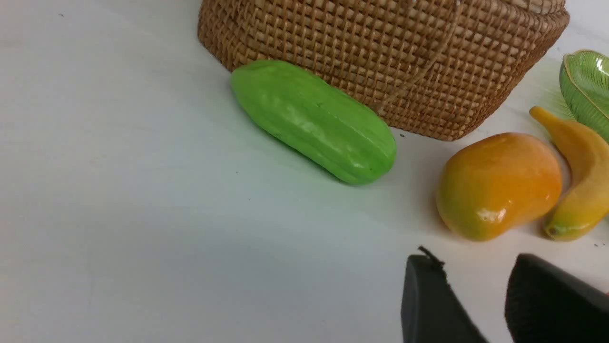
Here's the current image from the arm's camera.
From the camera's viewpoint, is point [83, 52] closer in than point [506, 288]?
no
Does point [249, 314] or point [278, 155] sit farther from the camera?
point [278, 155]
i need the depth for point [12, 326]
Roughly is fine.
16 centimeters
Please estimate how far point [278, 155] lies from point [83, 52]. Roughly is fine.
14 centimeters
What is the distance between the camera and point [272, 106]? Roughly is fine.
27 centimeters
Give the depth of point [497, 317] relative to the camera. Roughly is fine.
27 centimeters
